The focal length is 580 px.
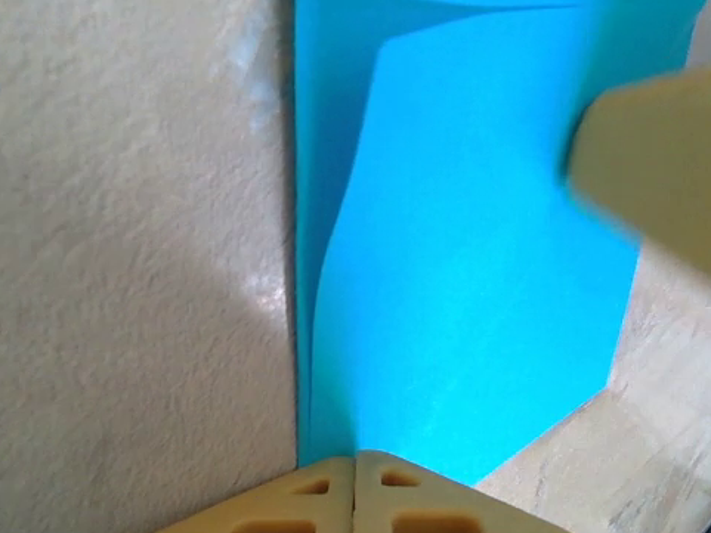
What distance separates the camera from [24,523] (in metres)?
0.059

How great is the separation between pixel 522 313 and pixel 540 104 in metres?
0.040

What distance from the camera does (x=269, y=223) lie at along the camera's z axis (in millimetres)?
66

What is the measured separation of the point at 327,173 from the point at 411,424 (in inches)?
1.98

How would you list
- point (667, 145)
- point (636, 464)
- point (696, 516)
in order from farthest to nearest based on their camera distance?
point (696, 516), point (636, 464), point (667, 145)

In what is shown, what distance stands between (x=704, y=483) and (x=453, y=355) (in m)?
0.295

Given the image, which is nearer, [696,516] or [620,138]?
[620,138]

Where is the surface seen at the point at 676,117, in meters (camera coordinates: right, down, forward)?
(0.047, -0.022, 0.085)

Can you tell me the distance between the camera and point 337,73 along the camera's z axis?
65 mm

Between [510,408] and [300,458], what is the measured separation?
0.180 ft

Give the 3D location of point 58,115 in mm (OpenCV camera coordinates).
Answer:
(-25, -13, 48)

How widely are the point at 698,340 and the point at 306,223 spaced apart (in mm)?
185

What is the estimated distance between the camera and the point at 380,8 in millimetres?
65

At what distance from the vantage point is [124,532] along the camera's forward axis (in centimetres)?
6.8

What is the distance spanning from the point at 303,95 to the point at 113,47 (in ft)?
0.067

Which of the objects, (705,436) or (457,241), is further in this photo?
(705,436)

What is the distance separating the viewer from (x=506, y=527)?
0.067 m

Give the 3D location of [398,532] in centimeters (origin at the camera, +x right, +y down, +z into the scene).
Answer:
(0.5, 3.3, 7.2)

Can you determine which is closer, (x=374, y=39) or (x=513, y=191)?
(x=374, y=39)

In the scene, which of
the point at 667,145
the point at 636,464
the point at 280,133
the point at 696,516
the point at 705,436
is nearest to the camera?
the point at 280,133

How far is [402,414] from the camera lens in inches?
3.79

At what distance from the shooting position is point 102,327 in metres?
0.057

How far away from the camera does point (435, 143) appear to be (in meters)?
0.079
